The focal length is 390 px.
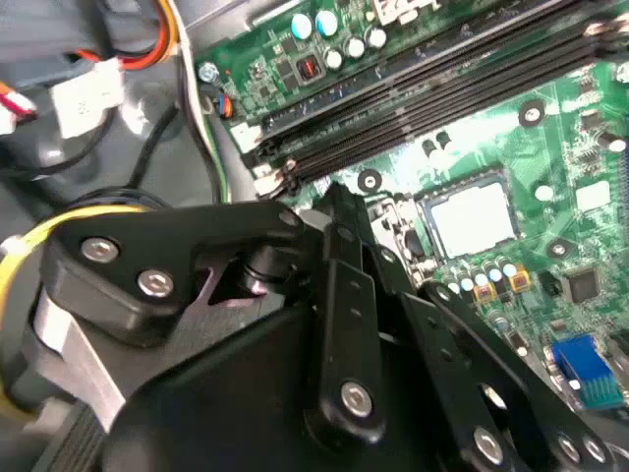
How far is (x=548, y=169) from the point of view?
0.18 metres

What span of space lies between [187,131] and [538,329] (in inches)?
8.88

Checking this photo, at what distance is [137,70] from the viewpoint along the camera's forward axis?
17.2 cm

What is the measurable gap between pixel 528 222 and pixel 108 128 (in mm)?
211

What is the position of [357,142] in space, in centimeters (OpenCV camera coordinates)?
(2.0, -4.1, 17.5)

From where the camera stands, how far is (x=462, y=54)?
0.16m

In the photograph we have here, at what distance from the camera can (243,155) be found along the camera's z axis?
7.27 inches

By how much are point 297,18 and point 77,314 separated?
136mm

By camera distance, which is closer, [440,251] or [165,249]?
[165,249]

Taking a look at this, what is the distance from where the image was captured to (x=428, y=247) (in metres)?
0.20

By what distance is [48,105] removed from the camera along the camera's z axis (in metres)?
0.18

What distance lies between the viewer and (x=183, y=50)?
16.6 cm

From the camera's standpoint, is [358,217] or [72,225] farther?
[358,217]

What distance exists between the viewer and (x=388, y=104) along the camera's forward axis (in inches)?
6.58

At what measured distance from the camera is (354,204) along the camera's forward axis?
153 millimetres

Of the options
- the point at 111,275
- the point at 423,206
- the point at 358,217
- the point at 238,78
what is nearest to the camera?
the point at 111,275

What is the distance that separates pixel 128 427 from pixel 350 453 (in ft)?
0.11

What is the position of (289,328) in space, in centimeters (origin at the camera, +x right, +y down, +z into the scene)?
(-0.5, 1.9, 7.9)

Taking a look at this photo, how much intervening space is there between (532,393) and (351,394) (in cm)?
5.4

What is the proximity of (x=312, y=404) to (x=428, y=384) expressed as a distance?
0.089 feet

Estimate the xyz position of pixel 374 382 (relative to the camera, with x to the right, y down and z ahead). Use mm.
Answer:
(11, 26, 69)

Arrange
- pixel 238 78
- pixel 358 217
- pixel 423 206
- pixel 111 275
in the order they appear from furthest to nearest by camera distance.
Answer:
pixel 423 206
pixel 238 78
pixel 358 217
pixel 111 275

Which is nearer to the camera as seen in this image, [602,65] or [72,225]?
[72,225]
